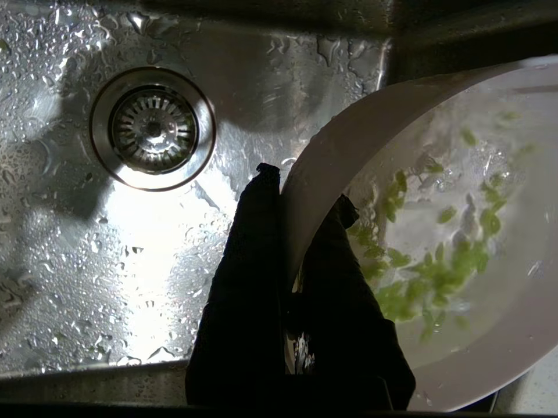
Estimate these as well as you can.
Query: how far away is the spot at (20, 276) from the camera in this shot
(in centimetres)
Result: ~37.1 centimetres.
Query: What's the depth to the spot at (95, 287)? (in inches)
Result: ~15.7 inches.
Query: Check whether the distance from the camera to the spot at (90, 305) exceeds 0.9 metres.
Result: No.
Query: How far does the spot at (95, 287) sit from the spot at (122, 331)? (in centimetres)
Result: ~6.3 centimetres.
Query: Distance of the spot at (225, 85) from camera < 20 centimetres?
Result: No.
